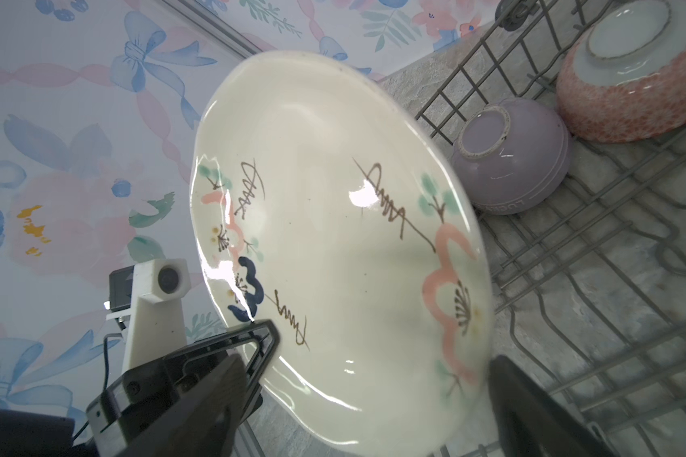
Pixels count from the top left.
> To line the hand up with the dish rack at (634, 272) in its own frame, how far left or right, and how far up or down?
right: 210 millimetres / down: 44 millimetres
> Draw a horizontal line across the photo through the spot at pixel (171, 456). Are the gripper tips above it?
yes
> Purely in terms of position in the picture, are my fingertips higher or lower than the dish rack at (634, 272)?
lower
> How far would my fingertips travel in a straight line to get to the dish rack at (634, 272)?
around 239 millimetres
